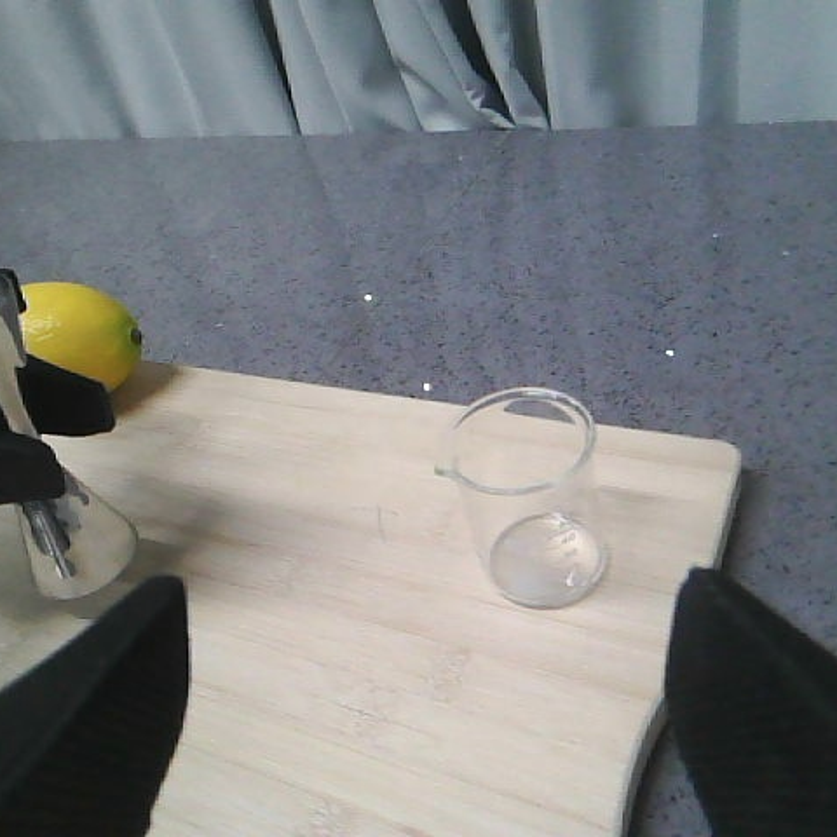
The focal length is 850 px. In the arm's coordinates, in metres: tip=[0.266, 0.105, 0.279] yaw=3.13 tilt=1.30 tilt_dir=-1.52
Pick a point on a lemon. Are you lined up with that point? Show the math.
Lemon: at (79, 330)
Where the gripper would land if it went straight down: below the picture
Offset right in the picture ≈ -0.191 m
Offset up in the picture ≈ 0.275 m
Picture right, in the arm's axes = (cos(yaw), sin(yaw)) = (cos(3.13), sin(3.13)) = (-1.000, 0.012)
Picture up, in the arm's axes = (-sin(yaw), cos(yaw)) = (-0.012, -1.000)
Move = offset right * picture right + offset up * picture up = -0.191 * (-1.000, 0.012) + 0.275 * (-0.012, -1.000) = (0.188, -0.277) m
Target = tip + move = (0.266, 0.105) + (0.188, -0.277) = (0.454, -0.172) m
Distance to move = sqrt(0.188^2 + (-0.277)^2) = 0.335 m
Lined up (within 0.02 m)? 0.335 >= 0.02, so no
